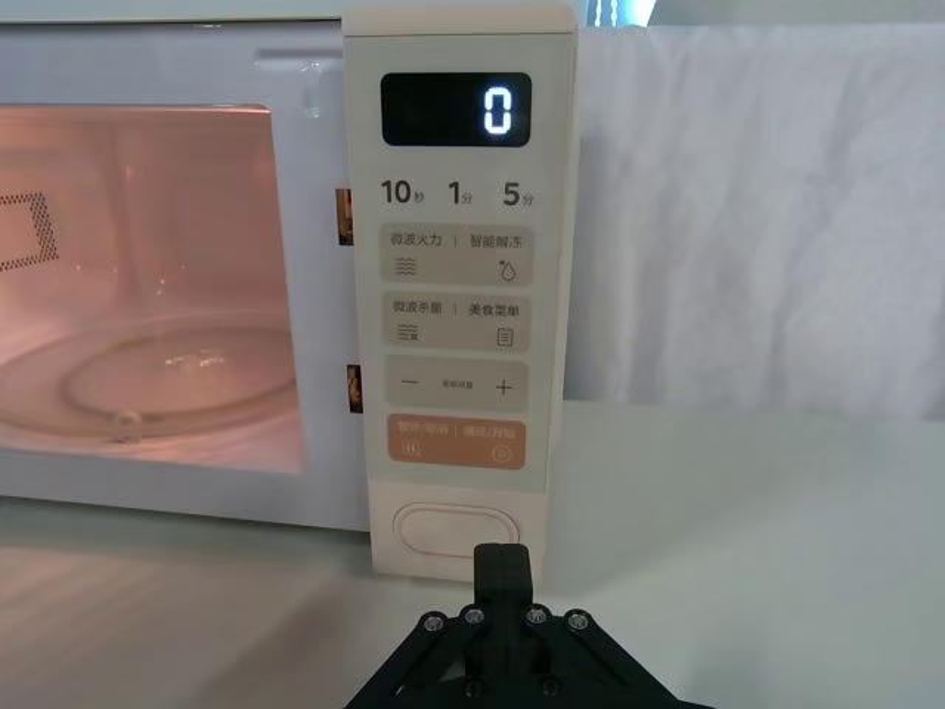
I'm wondering whether the button at [440, 383] is less wide than 3.7 centimeters.

Yes.

what depth is the button at [440, 383] at
Use cm. Number only.

24.2

What is the longest dimension of the button at [440, 383]? Use cm. Number only.

5.8

